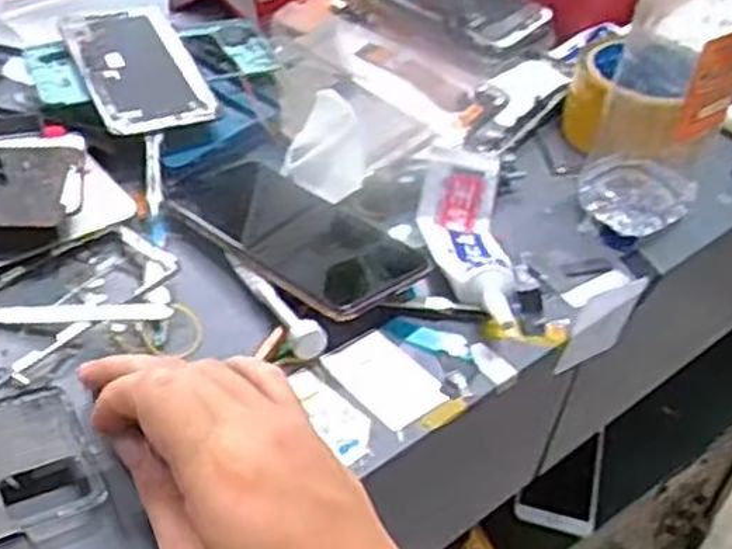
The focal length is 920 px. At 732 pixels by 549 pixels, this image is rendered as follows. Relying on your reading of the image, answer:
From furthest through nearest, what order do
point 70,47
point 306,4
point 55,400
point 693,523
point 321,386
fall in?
point 693,523, point 306,4, point 70,47, point 321,386, point 55,400

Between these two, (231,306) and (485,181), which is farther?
(485,181)

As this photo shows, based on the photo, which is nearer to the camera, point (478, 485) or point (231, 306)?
point (231, 306)

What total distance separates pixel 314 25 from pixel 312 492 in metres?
0.457

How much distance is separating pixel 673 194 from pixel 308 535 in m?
0.370

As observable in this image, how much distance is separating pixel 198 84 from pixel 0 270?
195 mm

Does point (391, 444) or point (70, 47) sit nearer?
point (391, 444)

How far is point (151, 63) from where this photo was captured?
2.040 feet

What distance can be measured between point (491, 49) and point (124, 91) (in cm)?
26.4

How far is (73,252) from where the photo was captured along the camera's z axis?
1.689 ft

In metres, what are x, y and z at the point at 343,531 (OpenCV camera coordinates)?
(-0.009, 0.098, 0.343)

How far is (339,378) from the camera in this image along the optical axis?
0.465 metres

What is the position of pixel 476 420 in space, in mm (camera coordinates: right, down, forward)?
(76, 102, 637)

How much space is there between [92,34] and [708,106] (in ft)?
1.304

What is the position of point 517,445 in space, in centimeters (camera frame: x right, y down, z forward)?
(10.4, 11.9, 63.4)

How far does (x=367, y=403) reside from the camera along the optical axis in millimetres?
454

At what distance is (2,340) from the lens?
462 millimetres

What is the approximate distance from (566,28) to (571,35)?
1.3cm

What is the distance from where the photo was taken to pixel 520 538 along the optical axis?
0.922 meters

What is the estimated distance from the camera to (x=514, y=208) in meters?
0.595

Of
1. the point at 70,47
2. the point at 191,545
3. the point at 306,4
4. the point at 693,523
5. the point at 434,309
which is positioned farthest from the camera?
the point at 693,523

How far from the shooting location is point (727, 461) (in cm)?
105.2

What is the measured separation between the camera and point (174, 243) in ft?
1.733
